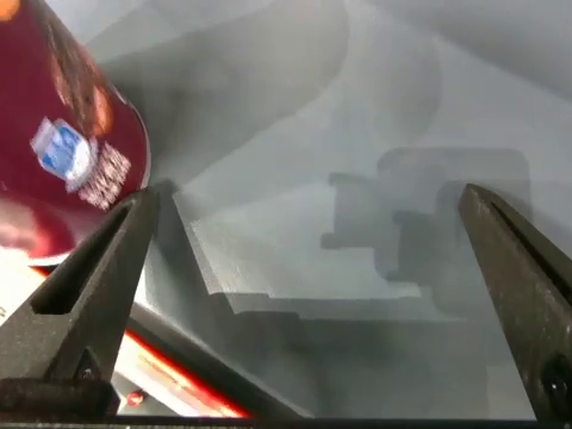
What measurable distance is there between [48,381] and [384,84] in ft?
0.434

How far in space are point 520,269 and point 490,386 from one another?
4.7 cm

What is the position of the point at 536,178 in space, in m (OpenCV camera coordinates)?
(0.085, -0.012, 0.135)

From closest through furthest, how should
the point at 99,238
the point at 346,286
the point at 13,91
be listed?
the point at 13,91 < the point at 99,238 < the point at 346,286

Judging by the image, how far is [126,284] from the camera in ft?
0.337

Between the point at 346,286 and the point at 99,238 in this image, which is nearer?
the point at 99,238

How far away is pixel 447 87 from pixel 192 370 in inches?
5.09

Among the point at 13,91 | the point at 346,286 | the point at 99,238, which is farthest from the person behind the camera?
the point at 346,286

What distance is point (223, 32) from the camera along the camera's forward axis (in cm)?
14.8

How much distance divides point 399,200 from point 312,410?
0.234 feet

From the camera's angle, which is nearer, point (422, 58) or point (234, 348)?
point (234, 348)

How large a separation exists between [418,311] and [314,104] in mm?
78

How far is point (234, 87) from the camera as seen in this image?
14.2 centimetres

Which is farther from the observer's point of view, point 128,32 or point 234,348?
point 128,32

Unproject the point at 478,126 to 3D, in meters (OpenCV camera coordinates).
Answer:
(0.067, -0.031, 0.139)

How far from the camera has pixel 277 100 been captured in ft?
0.463

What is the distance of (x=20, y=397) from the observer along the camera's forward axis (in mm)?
61

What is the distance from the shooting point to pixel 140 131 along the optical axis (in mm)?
129

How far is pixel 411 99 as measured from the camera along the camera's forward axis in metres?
0.142

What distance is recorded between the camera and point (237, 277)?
12.6 centimetres

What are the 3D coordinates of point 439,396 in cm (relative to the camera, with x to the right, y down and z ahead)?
(4.6, 5.4, 11.8)

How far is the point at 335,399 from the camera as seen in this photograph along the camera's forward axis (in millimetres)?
117

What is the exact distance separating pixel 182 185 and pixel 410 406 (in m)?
0.099
